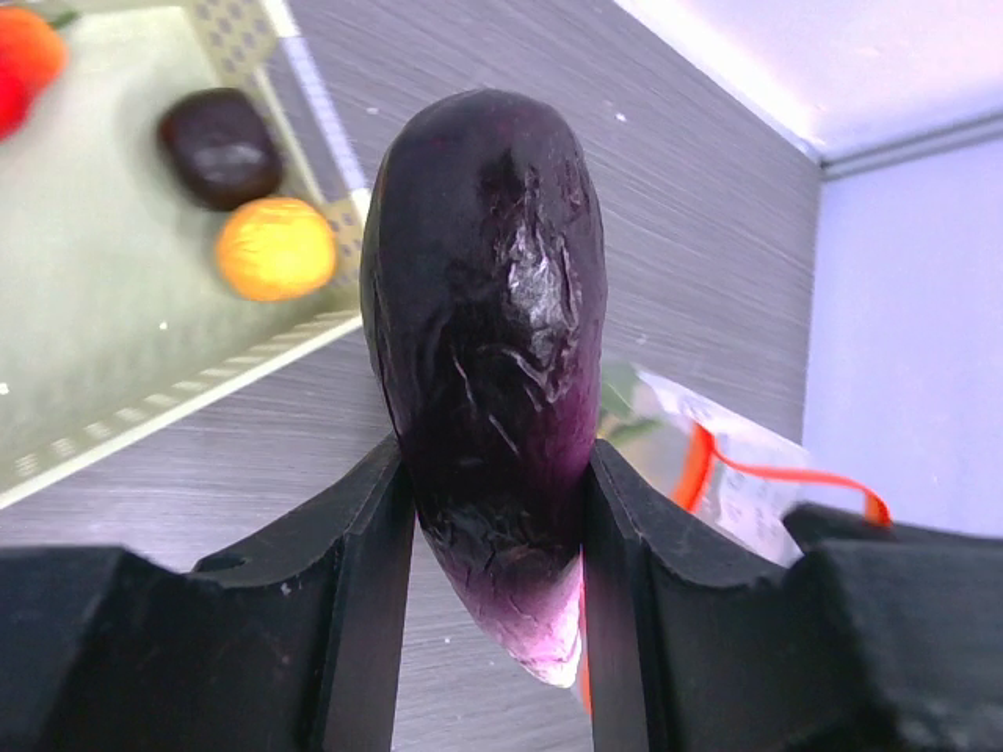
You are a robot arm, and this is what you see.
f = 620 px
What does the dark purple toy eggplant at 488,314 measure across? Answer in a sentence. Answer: I'd say 4.1 centimeters.
